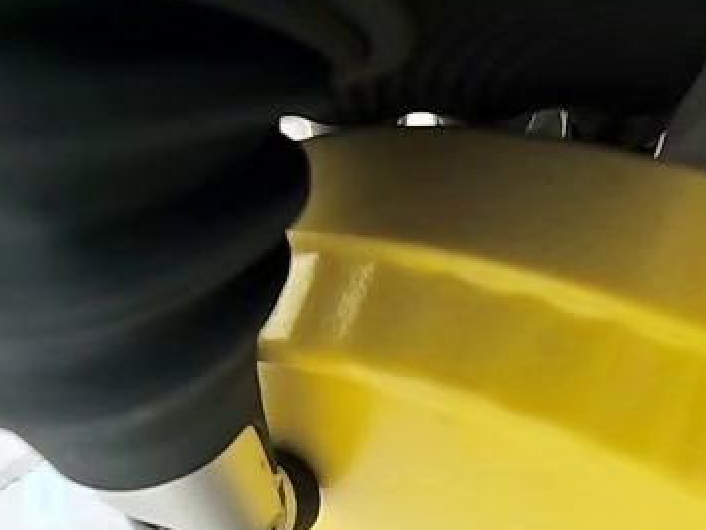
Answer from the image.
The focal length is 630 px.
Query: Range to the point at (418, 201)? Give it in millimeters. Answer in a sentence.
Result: In this image, the depth of the point at (418, 201) is roughly 79 mm.
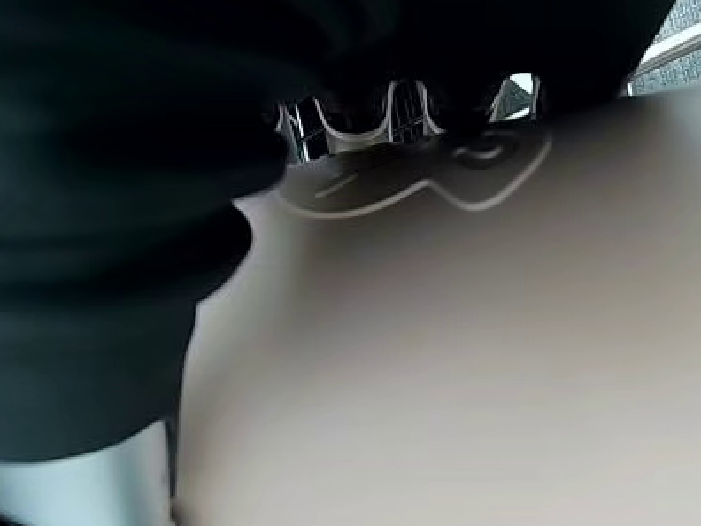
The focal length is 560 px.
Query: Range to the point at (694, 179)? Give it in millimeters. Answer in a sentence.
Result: In this image, the depth of the point at (694, 179) is roughly 78 mm.
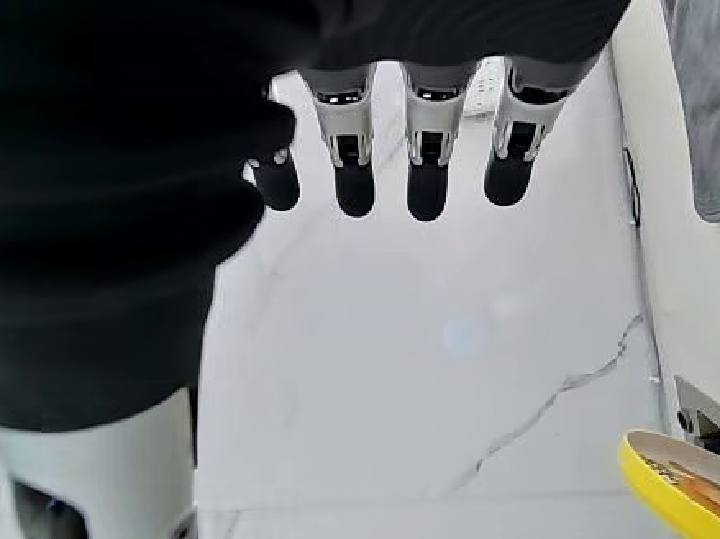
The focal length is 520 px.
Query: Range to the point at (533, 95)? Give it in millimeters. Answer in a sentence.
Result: In this image, the depth of the point at (533, 95) is roughly 119 mm.
